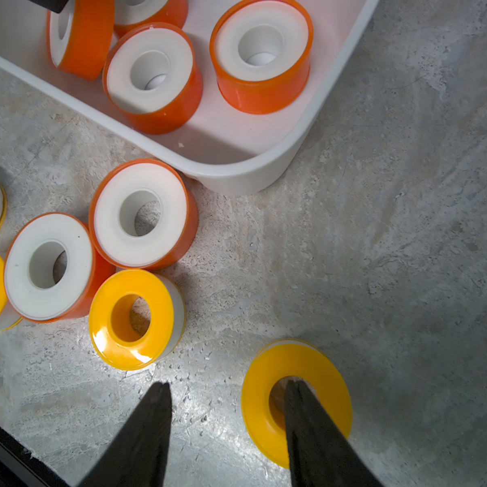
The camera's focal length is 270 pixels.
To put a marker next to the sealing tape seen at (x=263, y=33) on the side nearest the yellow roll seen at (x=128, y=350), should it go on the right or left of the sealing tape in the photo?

left

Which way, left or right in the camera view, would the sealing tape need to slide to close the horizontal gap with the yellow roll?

left

